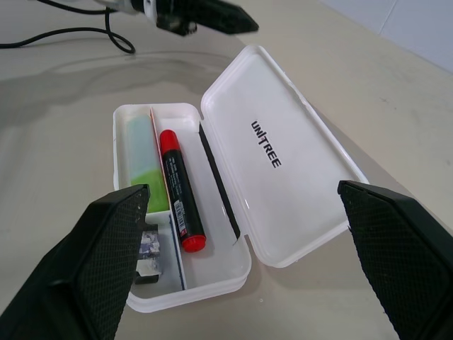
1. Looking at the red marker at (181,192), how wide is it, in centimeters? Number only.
1.9
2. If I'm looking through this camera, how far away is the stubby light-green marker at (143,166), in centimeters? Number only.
24.7
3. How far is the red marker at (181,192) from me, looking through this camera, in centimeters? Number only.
23.4
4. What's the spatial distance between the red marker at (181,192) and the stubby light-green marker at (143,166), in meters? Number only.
0.044
